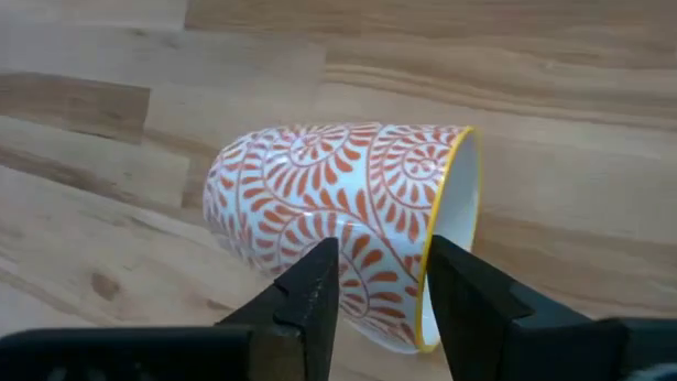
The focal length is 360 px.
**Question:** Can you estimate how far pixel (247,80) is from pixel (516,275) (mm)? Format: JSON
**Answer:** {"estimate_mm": 196}

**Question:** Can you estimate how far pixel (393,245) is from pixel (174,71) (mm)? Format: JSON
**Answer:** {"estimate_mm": 230}

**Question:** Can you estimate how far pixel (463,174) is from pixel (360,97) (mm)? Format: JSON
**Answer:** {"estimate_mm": 82}

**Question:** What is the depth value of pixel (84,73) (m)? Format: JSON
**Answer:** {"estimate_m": 0.297}

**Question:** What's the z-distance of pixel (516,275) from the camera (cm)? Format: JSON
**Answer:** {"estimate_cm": 16.9}

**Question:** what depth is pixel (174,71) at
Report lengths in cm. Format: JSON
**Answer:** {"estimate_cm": 25.9}

